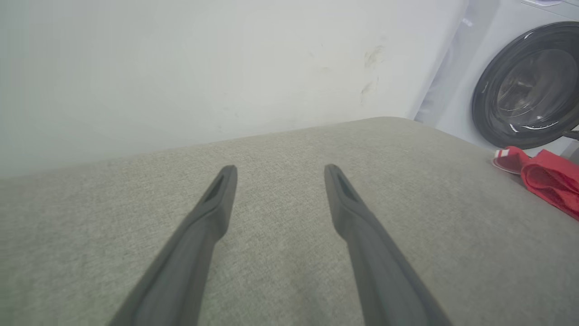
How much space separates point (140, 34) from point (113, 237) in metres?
0.30

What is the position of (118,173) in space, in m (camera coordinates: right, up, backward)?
(-0.155, -0.017, -0.200)

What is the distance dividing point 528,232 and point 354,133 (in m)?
0.24

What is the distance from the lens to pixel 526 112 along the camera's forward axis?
0.82m

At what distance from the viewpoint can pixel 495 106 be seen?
0.83 metres

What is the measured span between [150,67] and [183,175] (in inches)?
8.89

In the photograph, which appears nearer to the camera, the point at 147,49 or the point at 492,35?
the point at 147,49

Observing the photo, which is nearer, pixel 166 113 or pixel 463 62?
pixel 166 113

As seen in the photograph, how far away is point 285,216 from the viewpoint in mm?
174

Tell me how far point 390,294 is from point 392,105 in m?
0.93

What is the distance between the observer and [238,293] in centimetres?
11.8

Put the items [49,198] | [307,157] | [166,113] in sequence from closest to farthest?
[49,198] < [307,157] < [166,113]

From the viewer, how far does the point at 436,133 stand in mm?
441

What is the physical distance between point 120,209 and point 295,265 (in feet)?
0.43

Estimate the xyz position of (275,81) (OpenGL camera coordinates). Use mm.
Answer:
(-26, 160, -484)

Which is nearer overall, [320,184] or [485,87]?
[320,184]

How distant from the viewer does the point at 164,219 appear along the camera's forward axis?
0.16 metres

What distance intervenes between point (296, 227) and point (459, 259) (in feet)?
0.41

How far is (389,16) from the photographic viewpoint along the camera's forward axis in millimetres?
603

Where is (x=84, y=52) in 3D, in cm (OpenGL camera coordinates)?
(-26.5, 13.3, -27.8)

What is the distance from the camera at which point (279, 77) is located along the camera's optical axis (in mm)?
486

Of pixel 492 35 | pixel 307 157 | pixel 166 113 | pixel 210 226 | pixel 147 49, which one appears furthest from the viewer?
pixel 492 35

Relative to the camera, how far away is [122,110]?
0.34 meters
